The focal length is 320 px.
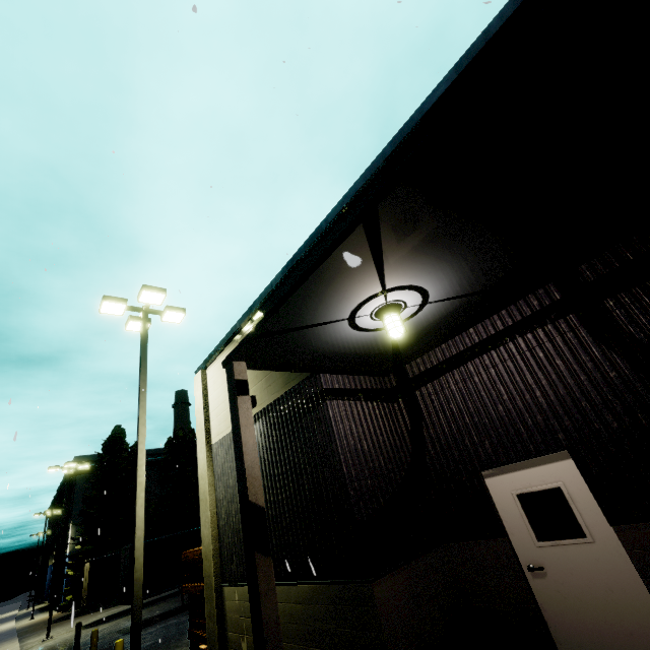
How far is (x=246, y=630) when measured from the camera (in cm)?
717

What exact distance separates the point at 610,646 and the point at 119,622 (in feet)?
82.6

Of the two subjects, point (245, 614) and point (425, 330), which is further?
point (245, 614)

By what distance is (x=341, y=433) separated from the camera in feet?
19.7

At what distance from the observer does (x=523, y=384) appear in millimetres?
5445

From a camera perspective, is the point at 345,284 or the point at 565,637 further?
the point at 565,637

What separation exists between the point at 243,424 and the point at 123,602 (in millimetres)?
19583

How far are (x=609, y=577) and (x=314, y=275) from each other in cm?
569

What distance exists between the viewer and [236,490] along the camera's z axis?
8.37m

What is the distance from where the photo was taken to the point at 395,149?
5562 mm

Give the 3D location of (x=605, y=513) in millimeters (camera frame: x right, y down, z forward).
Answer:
(3838, 2575, 4441)

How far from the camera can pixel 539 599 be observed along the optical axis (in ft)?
16.3

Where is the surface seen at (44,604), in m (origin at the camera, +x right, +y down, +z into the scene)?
(-43.47, 43.32, 50.31)

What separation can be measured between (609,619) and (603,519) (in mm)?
1244

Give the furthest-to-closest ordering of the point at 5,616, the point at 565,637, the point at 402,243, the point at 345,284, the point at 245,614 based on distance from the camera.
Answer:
the point at 5,616, the point at 245,614, the point at 565,637, the point at 345,284, the point at 402,243

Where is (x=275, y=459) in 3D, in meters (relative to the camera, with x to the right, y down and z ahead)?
(-1.09, 2.98, 7.19)

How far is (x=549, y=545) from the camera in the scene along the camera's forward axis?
495cm

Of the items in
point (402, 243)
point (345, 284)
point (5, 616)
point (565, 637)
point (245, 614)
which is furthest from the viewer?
point (5, 616)

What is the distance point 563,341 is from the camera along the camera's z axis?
5.10 m

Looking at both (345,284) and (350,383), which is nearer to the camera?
(345,284)

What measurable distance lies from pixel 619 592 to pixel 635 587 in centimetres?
22

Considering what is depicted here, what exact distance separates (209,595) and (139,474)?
11.7 ft

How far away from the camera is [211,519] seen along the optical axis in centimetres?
888
